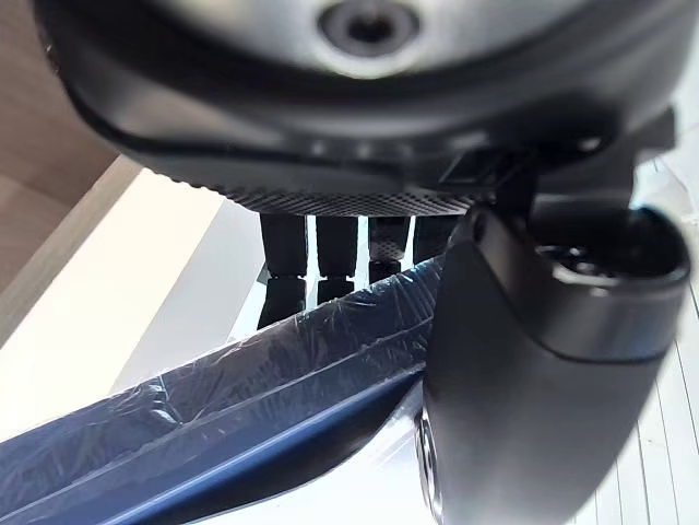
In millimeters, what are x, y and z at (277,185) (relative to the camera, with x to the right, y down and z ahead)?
(-16, -18, 60)

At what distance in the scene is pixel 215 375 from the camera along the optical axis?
81mm

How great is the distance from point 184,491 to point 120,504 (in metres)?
0.013

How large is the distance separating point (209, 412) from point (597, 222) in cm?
8.6

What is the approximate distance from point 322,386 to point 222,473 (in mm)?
28

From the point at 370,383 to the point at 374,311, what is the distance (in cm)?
1.9

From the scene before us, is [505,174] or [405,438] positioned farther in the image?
[405,438]

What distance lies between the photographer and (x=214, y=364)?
8.2 centimetres

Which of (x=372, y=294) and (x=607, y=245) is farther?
(x=372, y=294)

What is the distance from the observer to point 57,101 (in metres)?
0.308

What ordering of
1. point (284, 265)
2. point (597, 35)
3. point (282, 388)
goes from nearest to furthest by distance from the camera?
point (597, 35) → point (282, 388) → point (284, 265)

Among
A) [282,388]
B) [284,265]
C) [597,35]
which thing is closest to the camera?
[597,35]

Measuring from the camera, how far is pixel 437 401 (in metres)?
0.067

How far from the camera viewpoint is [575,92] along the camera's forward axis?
0.043 meters

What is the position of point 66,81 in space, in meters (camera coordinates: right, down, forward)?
(-0.043, -0.029, 0.046)

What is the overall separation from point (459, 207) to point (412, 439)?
0.197 ft

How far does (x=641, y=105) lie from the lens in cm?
4.3

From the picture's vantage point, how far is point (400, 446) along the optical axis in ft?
0.290

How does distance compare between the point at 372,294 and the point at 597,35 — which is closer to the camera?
the point at 597,35

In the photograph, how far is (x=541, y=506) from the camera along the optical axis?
0.191 feet

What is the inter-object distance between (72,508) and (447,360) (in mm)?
85

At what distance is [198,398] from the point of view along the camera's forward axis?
78 millimetres

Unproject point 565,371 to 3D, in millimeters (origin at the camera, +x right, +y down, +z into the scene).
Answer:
(28, 12, 45)
